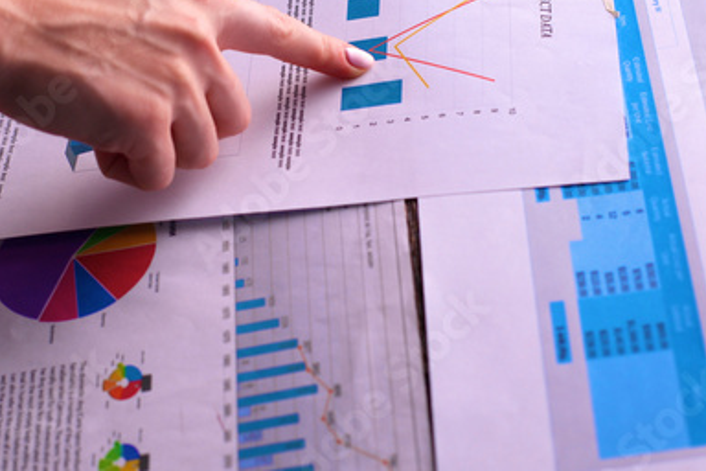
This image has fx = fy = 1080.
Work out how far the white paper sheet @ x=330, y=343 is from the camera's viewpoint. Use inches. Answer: 15.3 in.
